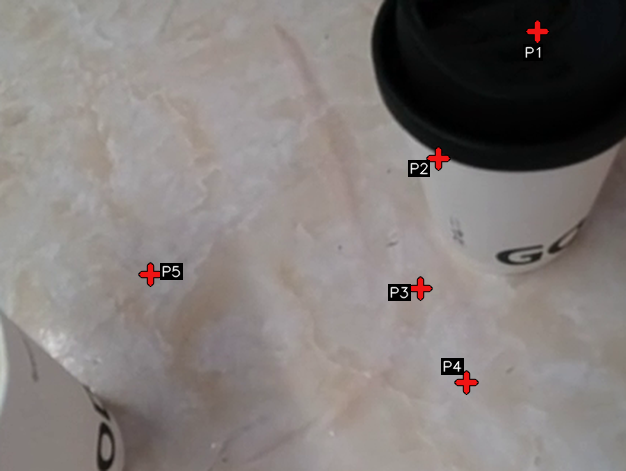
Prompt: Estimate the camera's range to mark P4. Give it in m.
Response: 0.284 metres

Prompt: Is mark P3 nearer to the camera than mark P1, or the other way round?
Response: Mark P1

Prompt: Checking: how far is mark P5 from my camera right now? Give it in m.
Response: 0.336 metres

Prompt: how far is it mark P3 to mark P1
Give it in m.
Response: 0.132 metres

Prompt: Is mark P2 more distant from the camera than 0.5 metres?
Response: No

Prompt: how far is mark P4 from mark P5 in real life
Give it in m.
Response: 0.149 metres

